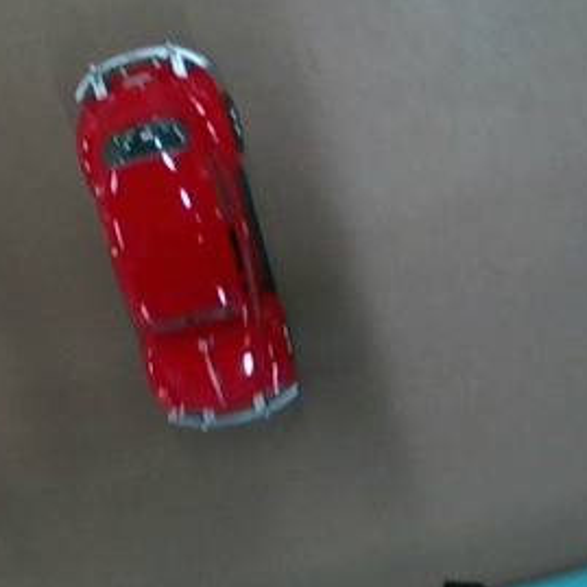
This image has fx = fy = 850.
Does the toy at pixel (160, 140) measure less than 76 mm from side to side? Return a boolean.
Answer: true
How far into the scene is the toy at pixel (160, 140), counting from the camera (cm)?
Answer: 22.7 cm
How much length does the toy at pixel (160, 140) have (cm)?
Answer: 11.3 cm
